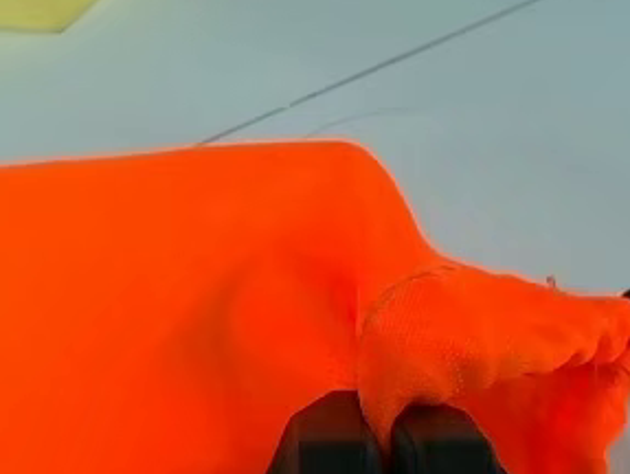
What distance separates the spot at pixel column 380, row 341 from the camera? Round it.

9 cm

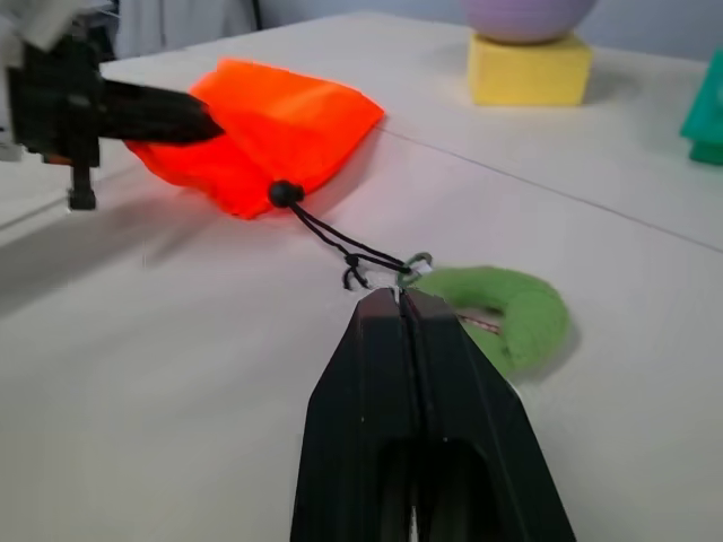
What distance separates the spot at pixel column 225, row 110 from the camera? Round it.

29 cm

